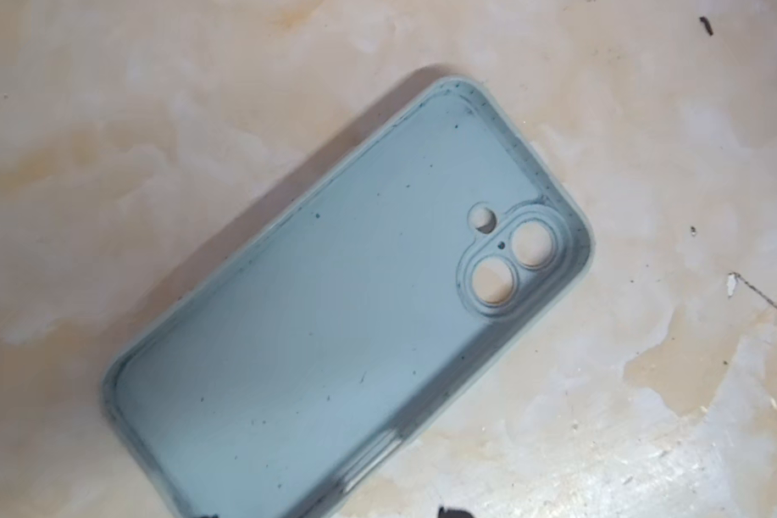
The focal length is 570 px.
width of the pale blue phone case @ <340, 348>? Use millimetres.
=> 85
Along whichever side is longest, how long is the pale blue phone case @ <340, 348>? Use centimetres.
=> 15.3
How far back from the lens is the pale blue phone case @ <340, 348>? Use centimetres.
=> 17.9
